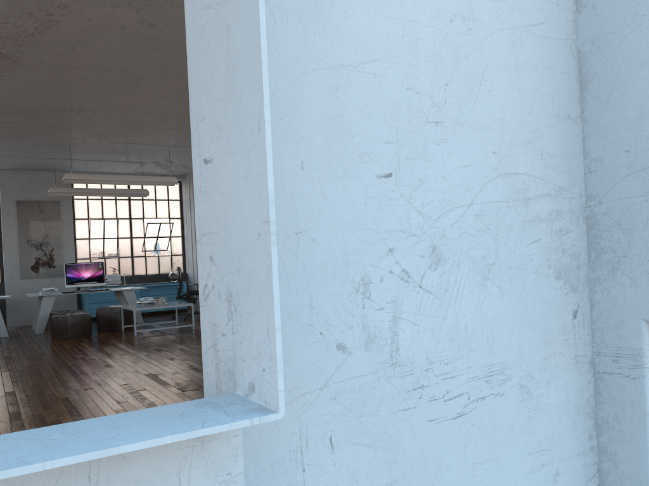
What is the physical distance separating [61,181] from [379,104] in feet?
40.3

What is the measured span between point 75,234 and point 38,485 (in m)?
12.8

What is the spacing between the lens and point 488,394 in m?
1.62

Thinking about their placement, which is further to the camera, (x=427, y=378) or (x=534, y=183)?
(x=534, y=183)

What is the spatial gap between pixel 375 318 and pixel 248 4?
2.62ft

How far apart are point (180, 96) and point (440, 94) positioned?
621cm

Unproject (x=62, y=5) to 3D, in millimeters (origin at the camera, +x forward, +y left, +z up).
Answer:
(4528, 2112, 2044)

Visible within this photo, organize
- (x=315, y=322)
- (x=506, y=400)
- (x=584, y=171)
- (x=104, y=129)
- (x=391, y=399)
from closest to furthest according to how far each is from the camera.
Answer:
(x=315, y=322), (x=391, y=399), (x=506, y=400), (x=584, y=171), (x=104, y=129)

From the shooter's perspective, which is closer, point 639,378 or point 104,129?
point 639,378

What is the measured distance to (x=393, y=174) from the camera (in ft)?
4.79

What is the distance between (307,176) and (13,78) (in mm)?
6163

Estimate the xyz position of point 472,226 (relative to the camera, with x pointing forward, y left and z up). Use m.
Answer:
(1.60, -0.42, 0.09)

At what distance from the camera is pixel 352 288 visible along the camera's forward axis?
4.54 feet

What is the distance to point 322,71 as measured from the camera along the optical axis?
1.36 metres

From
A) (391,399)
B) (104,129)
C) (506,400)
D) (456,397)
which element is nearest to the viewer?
(391,399)

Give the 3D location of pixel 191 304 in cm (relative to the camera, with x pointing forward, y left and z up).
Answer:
(956, 226, -79)

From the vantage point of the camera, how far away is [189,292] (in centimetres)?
1140

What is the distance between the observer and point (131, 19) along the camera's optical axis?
15.9ft

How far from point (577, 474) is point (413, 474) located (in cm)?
70

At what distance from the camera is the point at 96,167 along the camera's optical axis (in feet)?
39.0

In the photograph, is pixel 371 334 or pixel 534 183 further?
pixel 534 183

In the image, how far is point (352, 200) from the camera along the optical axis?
139cm

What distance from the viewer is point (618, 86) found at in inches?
69.6
